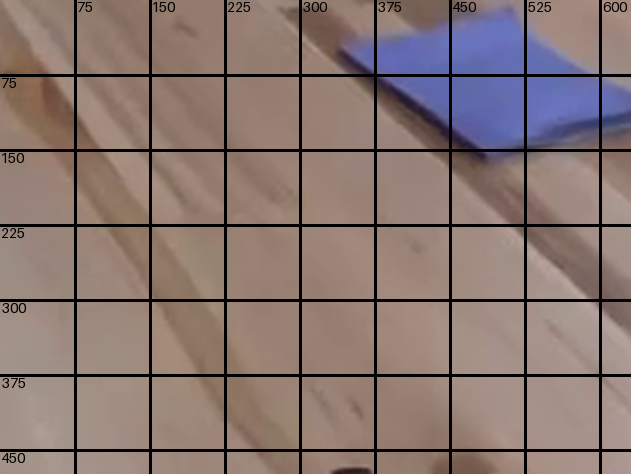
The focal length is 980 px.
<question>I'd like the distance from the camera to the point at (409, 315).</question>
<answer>22.2 cm from the camera.</answer>
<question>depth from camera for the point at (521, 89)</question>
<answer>That's 32.2 cm.</answer>
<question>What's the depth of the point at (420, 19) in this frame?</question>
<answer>It's 36.9 cm away.</answer>
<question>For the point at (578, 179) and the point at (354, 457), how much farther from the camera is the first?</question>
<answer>The gap is 10.1 cm.</answer>
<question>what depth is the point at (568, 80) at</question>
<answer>I'd estimate 33.0 cm.</answer>
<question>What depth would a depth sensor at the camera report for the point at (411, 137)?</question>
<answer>Close to 29.3 cm.</answer>
